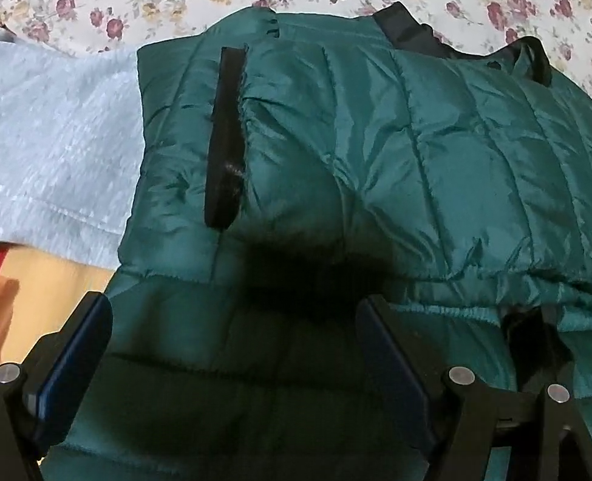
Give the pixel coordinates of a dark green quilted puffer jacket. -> x=420, y=149
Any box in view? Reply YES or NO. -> NO
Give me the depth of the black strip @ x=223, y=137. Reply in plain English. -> Somewhere near 174mm.
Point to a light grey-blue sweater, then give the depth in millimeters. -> x=44, y=149, 200mm
